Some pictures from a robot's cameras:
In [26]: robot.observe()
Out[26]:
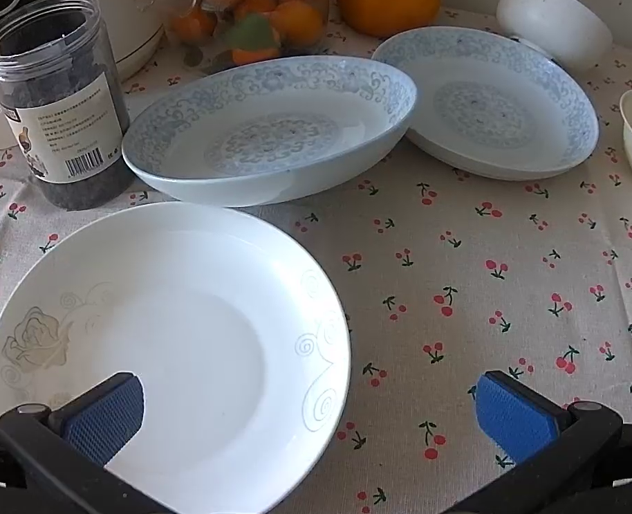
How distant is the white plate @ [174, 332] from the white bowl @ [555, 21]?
14.7 inches.
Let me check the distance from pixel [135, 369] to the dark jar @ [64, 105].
5.7 inches.
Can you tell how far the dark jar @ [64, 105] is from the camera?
9.6 inches.
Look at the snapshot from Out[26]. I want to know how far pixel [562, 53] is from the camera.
14.9 inches.
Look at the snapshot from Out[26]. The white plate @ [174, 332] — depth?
10.2 inches.
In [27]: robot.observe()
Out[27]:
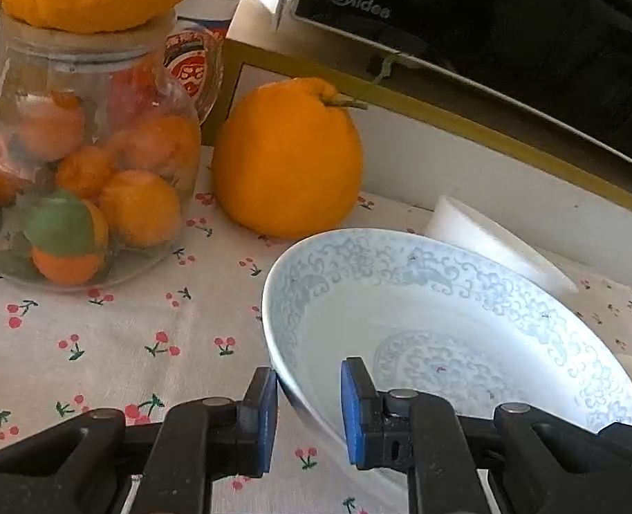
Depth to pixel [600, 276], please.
17.7 inches.
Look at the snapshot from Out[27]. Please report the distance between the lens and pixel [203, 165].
13.9 inches.
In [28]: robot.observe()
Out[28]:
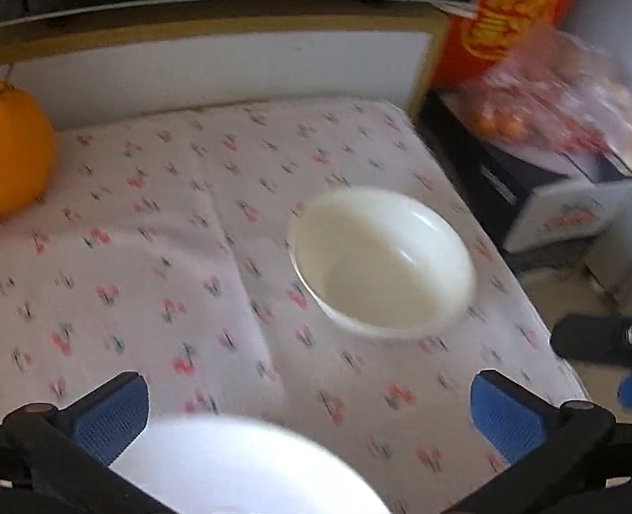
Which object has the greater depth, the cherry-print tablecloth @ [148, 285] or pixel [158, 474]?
The cherry-print tablecloth @ [148, 285].
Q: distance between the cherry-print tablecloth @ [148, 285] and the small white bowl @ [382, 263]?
6.4 inches.
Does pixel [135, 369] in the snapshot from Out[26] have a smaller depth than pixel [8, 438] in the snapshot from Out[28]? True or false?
False.
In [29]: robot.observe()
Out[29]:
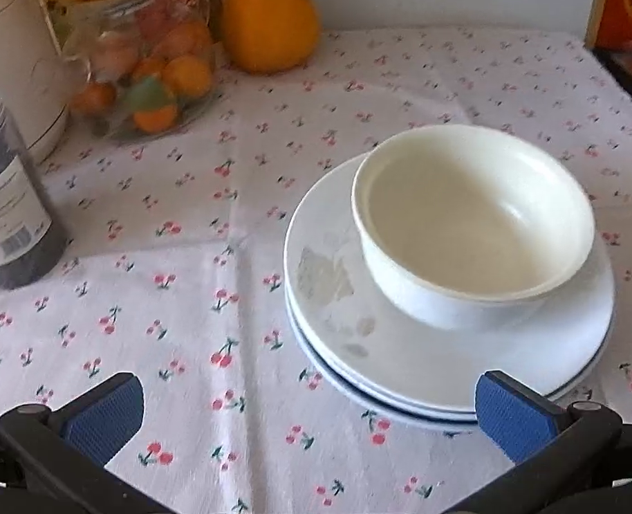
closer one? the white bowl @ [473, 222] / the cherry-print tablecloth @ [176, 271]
The white bowl.
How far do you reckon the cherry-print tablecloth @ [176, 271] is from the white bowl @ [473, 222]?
7.1 inches.
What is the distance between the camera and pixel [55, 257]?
12.8 inches.
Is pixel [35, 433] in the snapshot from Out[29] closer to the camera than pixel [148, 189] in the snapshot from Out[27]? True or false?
True.
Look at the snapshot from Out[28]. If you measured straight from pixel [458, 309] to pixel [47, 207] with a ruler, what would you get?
11.6 inches.
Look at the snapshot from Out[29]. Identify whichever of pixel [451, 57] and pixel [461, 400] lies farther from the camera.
Pixel [451, 57].
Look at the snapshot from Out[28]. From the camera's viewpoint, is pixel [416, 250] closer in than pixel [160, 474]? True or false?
False.
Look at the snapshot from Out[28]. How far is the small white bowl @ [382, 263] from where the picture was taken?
14.4 inches.
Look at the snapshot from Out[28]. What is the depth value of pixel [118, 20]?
14.9 inches.
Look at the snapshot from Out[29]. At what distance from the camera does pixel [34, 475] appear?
2.8 inches.
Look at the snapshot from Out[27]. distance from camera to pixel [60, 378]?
7.9 inches.
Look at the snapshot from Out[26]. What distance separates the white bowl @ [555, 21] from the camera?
14.2 inches.
